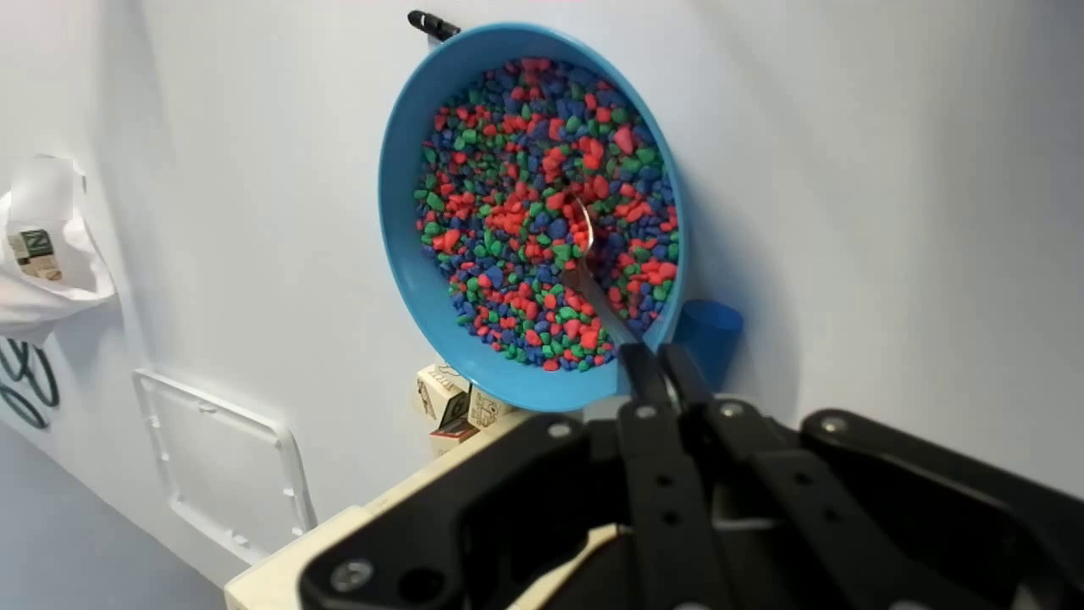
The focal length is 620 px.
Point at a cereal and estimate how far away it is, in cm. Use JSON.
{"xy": [508, 246], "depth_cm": 32.9}
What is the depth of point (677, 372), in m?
0.150
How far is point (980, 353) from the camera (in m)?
0.247
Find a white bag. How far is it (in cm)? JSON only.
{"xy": [58, 280], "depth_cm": 79.2}
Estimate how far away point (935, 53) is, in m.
0.227
